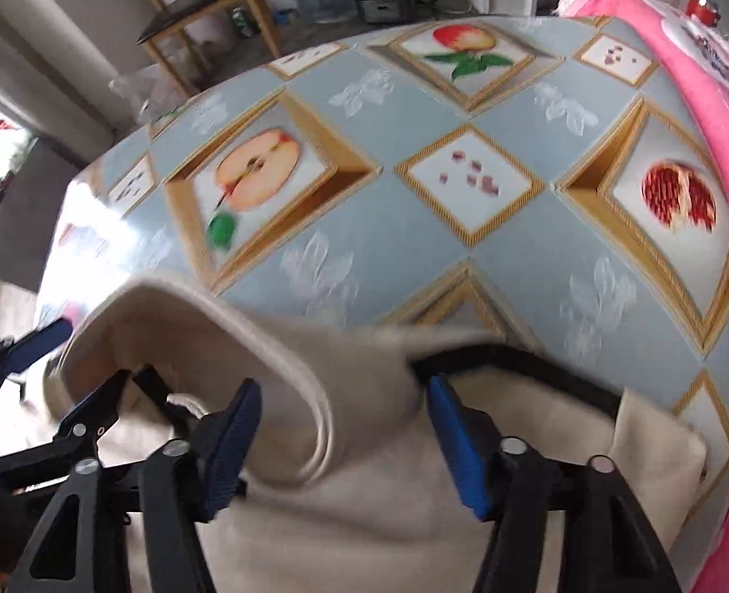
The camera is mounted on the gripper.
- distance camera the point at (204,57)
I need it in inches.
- roughly 41.8 in
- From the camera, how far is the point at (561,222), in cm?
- roughly 16.3 cm
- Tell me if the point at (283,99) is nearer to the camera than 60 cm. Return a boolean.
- true
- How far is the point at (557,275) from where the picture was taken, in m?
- roughly 0.155 m
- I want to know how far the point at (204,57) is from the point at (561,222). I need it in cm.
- roughly 159.8 cm
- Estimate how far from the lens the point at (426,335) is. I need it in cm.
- roughly 15.7 cm
